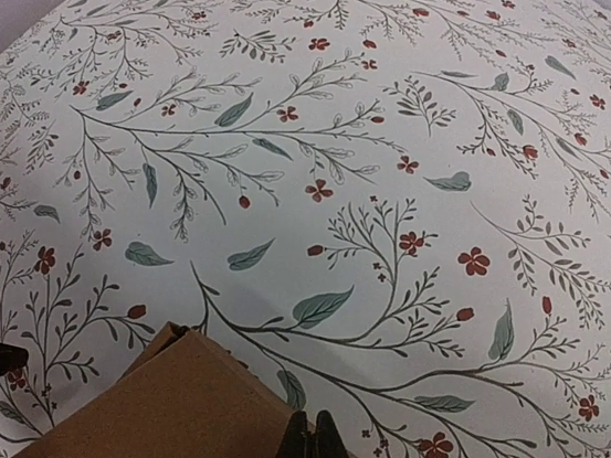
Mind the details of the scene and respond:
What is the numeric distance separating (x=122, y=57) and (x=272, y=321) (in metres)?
0.271

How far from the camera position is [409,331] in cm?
17.1

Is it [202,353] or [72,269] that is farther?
[72,269]

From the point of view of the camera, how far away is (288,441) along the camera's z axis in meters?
0.076

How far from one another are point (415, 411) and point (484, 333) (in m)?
0.051

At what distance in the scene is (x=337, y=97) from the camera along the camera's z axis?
0.241 m

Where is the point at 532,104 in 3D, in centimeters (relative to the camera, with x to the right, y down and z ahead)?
(16.6, -9.2, 23.2)

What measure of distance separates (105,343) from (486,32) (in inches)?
14.38

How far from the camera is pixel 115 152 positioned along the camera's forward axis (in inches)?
9.23

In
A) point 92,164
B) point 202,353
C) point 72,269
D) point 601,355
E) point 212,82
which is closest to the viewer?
point 202,353

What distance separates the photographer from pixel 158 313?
183mm

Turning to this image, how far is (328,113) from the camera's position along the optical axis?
235mm

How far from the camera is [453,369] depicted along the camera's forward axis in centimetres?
16.1

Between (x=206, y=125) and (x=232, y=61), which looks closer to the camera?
(x=206, y=125)

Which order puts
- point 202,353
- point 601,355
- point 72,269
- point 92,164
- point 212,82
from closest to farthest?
1. point 202,353
2. point 601,355
3. point 72,269
4. point 92,164
5. point 212,82

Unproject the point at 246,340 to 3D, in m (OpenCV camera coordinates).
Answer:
(-0.028, 0.054, 0.175)

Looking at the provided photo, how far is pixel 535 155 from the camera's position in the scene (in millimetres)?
212

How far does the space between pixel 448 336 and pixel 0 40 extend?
1.994 ft

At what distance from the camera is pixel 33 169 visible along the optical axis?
23.7 centimetres

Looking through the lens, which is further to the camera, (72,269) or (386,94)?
(386,94)

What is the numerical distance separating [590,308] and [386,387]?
0.413 ft

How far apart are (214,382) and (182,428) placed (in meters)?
0.018

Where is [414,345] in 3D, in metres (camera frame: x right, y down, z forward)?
(0.052, 0.055, 0.168)
